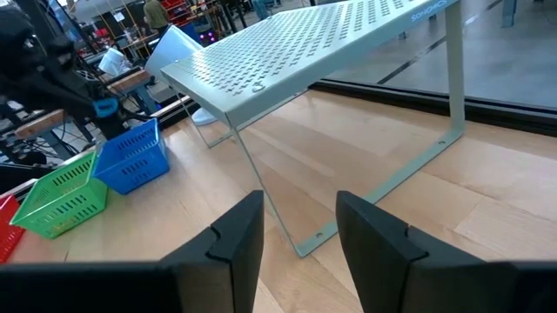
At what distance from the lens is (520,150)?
0.869 ft

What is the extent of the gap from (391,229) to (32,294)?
0.07 m

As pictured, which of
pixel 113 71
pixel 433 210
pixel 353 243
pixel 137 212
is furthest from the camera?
pixel 113 71

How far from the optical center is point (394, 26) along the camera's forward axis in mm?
216

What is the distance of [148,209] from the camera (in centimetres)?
40.8

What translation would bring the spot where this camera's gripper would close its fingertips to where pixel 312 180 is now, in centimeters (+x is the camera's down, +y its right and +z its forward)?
(1.2, 3.0, 22.8)

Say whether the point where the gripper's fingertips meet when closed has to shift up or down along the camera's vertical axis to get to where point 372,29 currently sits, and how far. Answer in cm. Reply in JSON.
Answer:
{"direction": "up", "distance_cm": 11.1}

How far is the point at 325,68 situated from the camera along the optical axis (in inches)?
7.69

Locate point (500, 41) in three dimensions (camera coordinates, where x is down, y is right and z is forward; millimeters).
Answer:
(-889, 1750, 2194)

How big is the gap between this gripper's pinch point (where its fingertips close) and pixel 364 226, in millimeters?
32

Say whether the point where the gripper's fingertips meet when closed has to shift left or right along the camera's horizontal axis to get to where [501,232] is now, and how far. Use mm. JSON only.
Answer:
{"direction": "right", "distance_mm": 158}

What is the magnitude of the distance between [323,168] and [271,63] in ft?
0.53

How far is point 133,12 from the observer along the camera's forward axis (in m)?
4.30

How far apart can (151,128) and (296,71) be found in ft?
1.53

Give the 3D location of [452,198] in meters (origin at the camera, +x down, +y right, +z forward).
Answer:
(0.039, 0.155, 0.249)

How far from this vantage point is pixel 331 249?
250 millimetres

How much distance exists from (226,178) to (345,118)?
19.8 centimetres

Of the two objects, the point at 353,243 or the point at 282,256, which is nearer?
the point at 353,243

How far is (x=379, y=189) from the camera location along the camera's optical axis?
286mm

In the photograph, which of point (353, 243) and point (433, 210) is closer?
point (353, 243)

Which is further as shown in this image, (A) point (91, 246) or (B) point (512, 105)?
(A) point (91, 246)

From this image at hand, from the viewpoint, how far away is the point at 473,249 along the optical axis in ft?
0.68

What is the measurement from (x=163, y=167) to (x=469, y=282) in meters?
0.49

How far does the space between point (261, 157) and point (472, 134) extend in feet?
0.86

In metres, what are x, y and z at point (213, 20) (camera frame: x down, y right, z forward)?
(-2.378, -1.130, 4.981)

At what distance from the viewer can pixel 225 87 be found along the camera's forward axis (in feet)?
0.72

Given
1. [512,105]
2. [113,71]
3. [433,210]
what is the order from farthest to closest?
[113,71]
[512,105]
[433,210]
